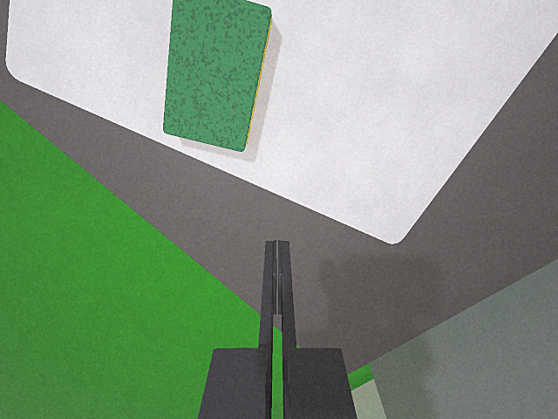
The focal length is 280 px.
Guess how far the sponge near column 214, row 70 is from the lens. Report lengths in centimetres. 20.3 cm.
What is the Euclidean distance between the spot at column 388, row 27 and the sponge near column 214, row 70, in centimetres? 13.5 cm.
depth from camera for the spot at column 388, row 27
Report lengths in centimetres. 21.6 cm.
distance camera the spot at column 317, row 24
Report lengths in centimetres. 21.5 cm.
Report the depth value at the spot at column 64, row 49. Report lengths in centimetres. 22.1 cm.
